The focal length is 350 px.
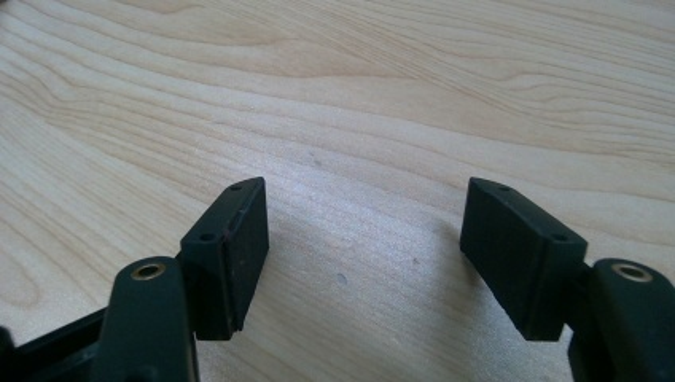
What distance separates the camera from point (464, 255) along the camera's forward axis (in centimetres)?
10.5

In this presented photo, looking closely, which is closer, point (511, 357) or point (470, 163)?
point (511, 357)

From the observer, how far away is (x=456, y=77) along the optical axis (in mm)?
140

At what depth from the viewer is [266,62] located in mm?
145

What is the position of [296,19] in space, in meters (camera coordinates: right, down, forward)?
(-0.018, -0.078, 0.158)

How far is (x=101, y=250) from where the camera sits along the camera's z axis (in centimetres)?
10.6

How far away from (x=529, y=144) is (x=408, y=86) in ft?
0.163

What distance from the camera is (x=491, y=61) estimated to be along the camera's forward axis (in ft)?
0.475

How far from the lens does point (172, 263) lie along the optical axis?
2.43 inches

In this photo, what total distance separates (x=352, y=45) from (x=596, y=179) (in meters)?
0.106

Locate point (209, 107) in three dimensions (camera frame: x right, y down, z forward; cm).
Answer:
(-4.9, -3.2, 13.3)

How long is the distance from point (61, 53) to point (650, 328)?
0.680 feet

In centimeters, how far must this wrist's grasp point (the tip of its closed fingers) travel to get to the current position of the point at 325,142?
3.0

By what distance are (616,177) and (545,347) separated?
66 millimetres

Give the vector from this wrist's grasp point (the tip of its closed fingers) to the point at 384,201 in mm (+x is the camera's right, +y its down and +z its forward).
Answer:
(7, -3, 2)

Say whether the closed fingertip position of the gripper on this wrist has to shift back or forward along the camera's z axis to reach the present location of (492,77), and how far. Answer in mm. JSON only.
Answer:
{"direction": "forward", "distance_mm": 28}

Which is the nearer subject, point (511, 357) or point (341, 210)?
point (511, 357)

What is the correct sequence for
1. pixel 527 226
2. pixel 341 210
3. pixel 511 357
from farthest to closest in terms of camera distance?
pixel 341 210, pixel 511 357, pixel 527 226

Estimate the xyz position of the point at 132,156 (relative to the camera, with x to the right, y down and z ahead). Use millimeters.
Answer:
(-73, -12, 123)

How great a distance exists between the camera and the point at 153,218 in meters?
0.111

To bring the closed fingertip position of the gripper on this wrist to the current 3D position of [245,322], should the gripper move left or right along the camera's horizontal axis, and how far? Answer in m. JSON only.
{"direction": "left", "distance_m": 0.034}

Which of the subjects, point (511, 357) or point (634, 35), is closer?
point (511, 357)

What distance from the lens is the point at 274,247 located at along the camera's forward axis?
0.350ft

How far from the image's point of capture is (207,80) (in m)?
0.140

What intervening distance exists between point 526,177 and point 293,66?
0.324ft

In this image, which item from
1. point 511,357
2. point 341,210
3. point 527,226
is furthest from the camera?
point 341,210

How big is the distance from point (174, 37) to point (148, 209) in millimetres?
85
